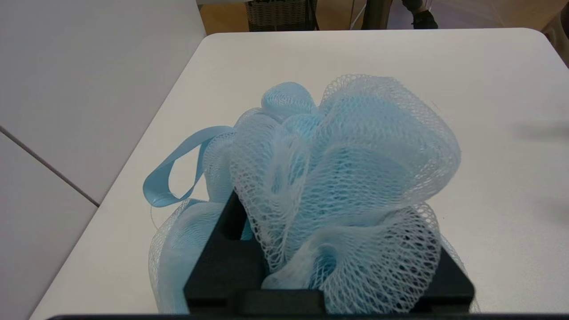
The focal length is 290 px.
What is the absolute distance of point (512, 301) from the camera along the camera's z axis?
24.5 cm

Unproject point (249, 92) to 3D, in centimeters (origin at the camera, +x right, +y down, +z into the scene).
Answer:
(-5.6, -11.3, 46.4)

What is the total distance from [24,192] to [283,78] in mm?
361

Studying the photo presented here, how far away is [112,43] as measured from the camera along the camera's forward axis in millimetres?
361

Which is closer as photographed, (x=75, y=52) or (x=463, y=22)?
(x=75, y=52)

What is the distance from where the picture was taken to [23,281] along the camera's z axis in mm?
276

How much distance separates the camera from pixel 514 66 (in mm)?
427

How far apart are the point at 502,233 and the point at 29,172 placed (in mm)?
465

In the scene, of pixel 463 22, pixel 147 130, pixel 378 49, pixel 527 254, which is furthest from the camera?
pixel 463 22

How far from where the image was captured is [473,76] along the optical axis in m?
0.424

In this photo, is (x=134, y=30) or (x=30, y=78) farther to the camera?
(x=134, y=30)

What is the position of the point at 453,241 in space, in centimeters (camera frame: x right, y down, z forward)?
(16.7, 7.9, 28.1)

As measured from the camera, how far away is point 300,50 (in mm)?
523

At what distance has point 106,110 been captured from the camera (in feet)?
1.181

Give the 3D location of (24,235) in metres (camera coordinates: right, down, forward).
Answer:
(-0.250, 0.071, 0.273)

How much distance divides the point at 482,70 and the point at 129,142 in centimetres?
53.2

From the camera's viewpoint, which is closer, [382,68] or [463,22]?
[382,68]

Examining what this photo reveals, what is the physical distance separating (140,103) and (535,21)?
76.41 inches

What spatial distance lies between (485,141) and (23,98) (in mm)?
499

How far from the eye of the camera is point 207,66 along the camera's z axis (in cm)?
52.6

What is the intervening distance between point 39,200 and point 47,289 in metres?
0.099

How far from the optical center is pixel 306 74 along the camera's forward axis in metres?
0.476

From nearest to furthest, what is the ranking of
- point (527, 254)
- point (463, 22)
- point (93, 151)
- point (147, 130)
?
point (527, 254), point (93, 151), point (147, 130), point (463, 22)
